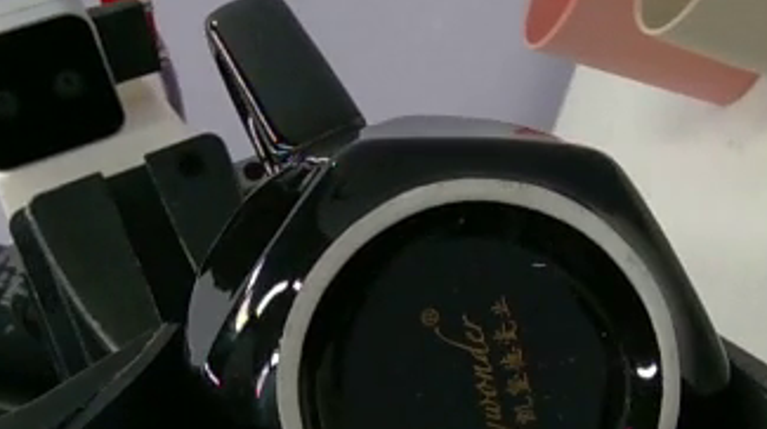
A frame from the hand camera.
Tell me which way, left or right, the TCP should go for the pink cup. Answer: right
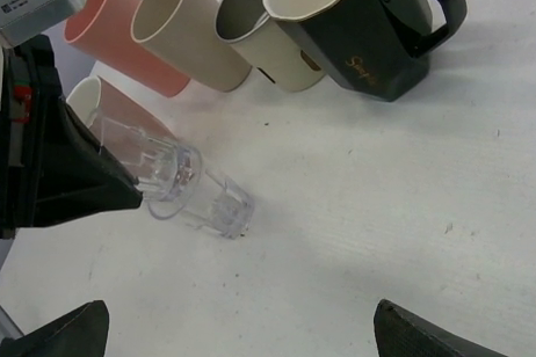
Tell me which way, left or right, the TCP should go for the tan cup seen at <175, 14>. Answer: left
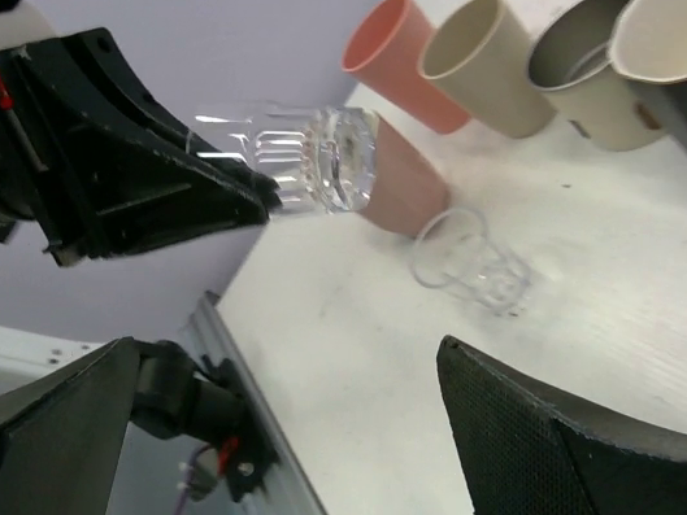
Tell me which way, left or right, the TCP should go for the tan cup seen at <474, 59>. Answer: right
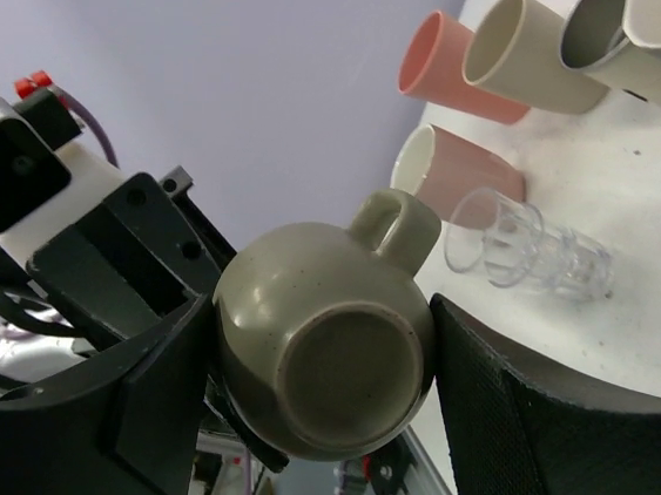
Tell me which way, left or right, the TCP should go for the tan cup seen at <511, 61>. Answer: right
